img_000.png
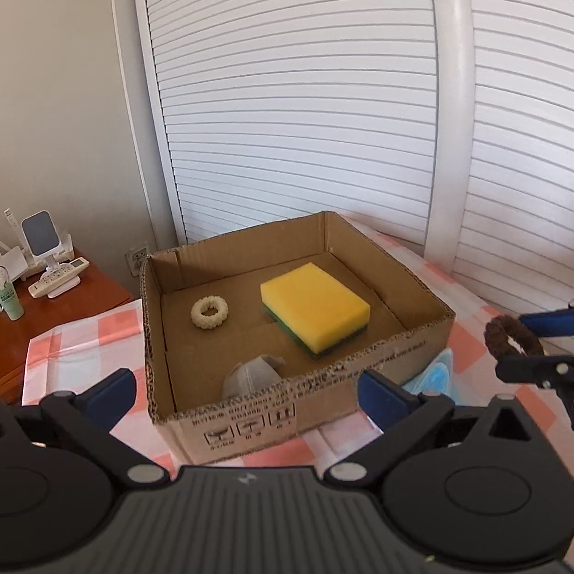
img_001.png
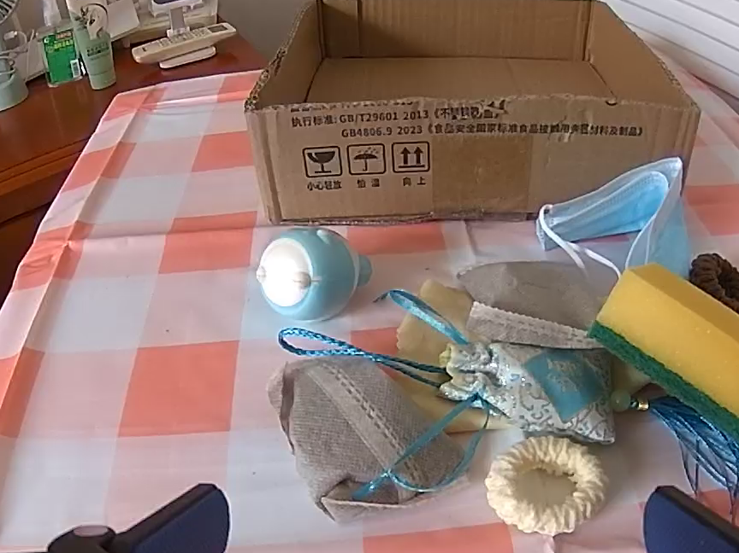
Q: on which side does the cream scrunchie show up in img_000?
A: left
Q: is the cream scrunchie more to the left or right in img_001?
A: right
